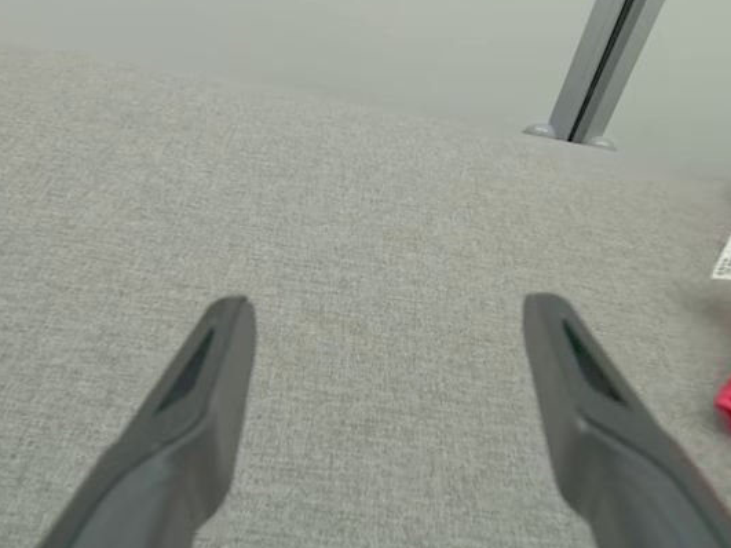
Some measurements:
How far does the camera sit from point x=365, y=83 (centimetres)? Reply in plain English. -> Roughly 74.2 centimetres from the viewpoint.
Tell me the distance between point x=365, y=83 and point x=32, y=380. Report lengths in centimetres. Reply in plain English. -> They're about 59.9 centimetres apart.
Distance, point x=728, y=448 to point x=496, y=438 (centimetres)? Reply in plain English. -> About 8.4 centimetres apart.
Looking at this photo, what's the depth of point x=566, y=39 (centimetres)? Reply in plain English. -> About 70.0 centimetres from the camera.
Is point x=32, y=380 at a shallower depth than point x=160, y=11? (yes/no) -> Yes
hey which is further back, point x=496, y=438 or point x=86, y=176
Reply in plain English. -> I'd go with point x=86, y=176.
What distance is point x=728, y=448 from the camera at (centimetres)? Reply in plain English. -> I'd say 22.2 centimetres.
